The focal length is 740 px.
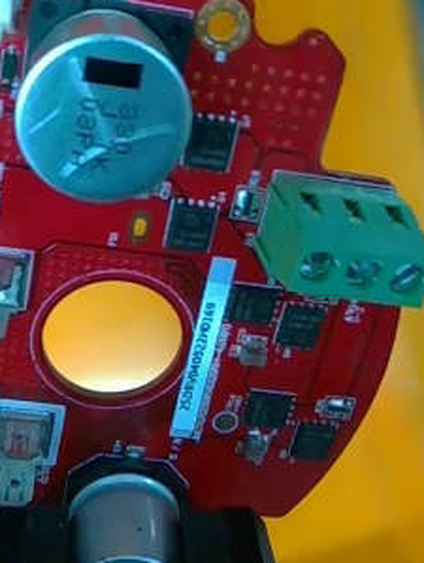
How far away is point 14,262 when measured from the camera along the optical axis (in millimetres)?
95

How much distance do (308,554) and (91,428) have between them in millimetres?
220

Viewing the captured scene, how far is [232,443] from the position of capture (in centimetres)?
11.4

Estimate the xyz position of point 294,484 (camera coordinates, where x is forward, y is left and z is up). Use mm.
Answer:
(119, -12, -30)

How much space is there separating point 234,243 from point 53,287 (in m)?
0.025

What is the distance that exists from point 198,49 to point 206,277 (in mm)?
30

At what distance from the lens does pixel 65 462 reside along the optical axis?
0.111 meters

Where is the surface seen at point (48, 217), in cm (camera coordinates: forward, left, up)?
(9.3, 2.1, 0.8)

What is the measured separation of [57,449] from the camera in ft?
0.359

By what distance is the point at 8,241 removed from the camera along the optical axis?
9.4 centimetres

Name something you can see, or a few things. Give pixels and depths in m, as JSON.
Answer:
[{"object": "round red circuit board", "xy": [55, 247], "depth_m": 0.095}]

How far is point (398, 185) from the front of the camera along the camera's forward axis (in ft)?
0.529

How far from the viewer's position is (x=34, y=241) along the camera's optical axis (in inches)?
3.72

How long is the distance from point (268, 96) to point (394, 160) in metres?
0.073

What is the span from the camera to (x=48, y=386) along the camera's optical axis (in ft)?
0.344
